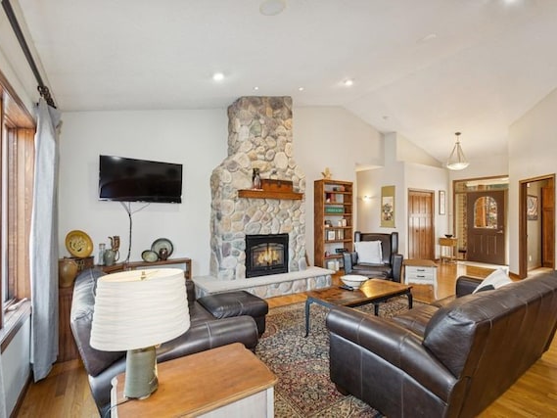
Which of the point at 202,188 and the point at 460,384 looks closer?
the point at 460,384

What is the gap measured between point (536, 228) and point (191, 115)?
8457 millimetres

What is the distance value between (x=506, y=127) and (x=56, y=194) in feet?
26.4

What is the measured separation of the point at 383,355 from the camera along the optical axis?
1.79 metres

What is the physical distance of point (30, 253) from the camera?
2.56 metres

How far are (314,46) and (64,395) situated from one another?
3.95m

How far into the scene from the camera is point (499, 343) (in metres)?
1.61

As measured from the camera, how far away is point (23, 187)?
275cm

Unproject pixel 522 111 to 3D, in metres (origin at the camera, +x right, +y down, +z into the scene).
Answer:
(4.79, -1.92, 5.76)

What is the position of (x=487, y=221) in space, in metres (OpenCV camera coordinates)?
(5.80, 0.35, 8.20)

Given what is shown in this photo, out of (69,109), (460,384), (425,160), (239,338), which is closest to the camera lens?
(460,384)

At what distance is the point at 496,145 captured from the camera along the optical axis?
715 centimetres

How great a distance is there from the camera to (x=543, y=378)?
2.40 m

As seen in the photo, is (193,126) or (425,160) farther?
(425,160)

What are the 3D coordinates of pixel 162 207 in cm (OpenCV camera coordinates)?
(-180, -3, 481)

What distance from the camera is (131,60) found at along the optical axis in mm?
3019

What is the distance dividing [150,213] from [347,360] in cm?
372

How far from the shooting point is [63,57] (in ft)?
9.04

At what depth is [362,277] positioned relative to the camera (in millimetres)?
3586

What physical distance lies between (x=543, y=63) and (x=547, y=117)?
3.87ft

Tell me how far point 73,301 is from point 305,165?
16.4 feet

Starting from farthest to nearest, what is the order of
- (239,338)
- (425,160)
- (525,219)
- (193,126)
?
1. (425,160)
2. (525,219)
3. (193,126)
4. (239,338)
